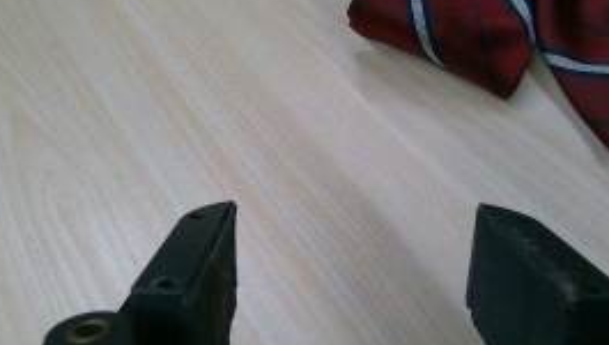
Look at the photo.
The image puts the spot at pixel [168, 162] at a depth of twenty centimetres.
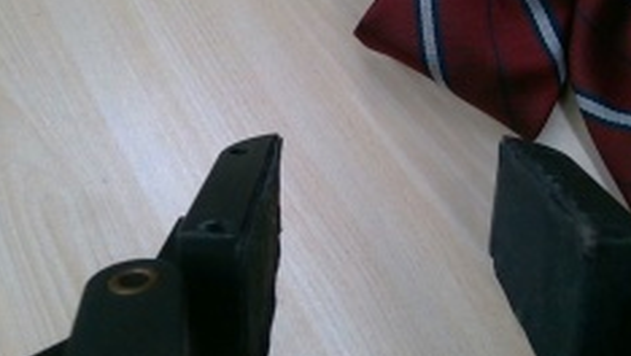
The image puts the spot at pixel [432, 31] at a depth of sixteen centimetres.
